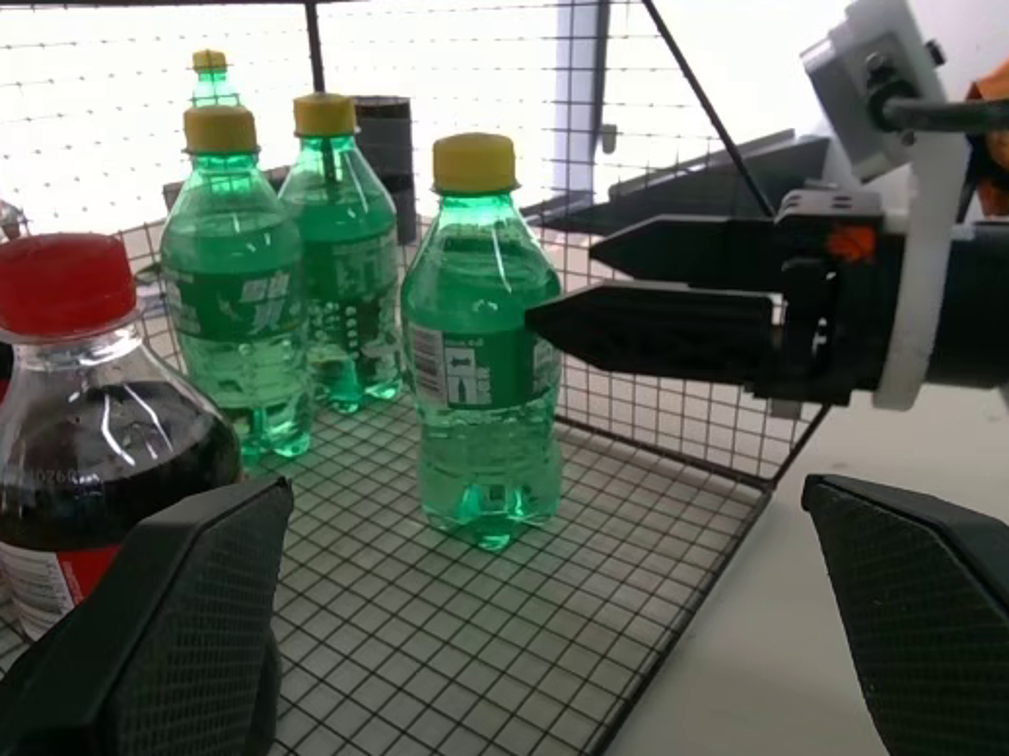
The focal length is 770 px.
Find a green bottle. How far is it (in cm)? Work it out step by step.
Location: (230, 234)
Edge pixels: (168, 291), (302, 280)
Apparent span = sqrt((302 - 168)^2 + (291 - 280)^2) = 134 px
Physical span ≈ 5.5 cm
Distance = focal length * physical span / apparent span = 770 * 5.5 / 134 = 31.6 cm
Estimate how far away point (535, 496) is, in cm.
32.0
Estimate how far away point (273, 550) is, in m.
0.095
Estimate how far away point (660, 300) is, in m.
0.224
